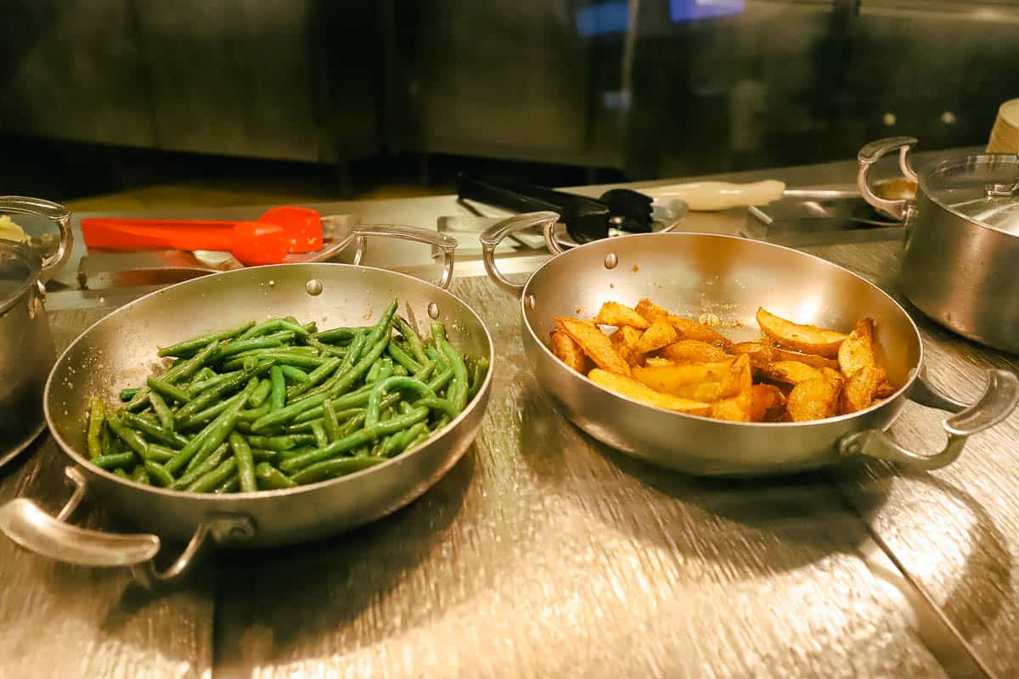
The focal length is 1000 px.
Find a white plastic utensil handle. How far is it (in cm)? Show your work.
Position in the image: (719, 193)
Edges: (642, 193), (785, 189)
Apparent span = √((785 - 642)² + (193 - 189)²) = 143 px
Physical span ≈ 15.7 cm
Depth = focal length · physical span / apparent span = 1000 · 15.7 / 143 = 109.8 cm
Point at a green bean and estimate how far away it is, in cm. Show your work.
Position in the image: (353, 440)
Edges: (280, 468), (427, 412)
Apparent span = √((427 - 280)² + (468 - 412)²) = 157 px
Physical span ≈ 10.2 cm
Depth = focal length · physical span / apparent span = 1000 · 10.2 / 157 = 65.0 cm
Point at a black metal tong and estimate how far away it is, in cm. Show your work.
Position in the image: (565, 204)
Edges: (457, 187), (650, 221)
Apparent span = √((650 - 457)² + (221 - 187)²) = 196 px
Physical span ≈ 20.2 cm
Depth = focal length · physical span / apparent span = 1000 · 20.2 / 196 = 103.1 cm
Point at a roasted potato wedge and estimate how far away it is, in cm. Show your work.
Position in the image: (646, 393)
Edges: (588, 374), (707, 412)
Apparent span = √((707 - 588)² + (412 - 374)²) = 125 px
Physical span ≈ 8.4 cm
Depth = focal length · physical span / apparent span = 1000 · 8.4 / 125 = 67.2 cm
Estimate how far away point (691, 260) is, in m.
0.861
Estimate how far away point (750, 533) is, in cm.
65.8
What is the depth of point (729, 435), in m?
0.625
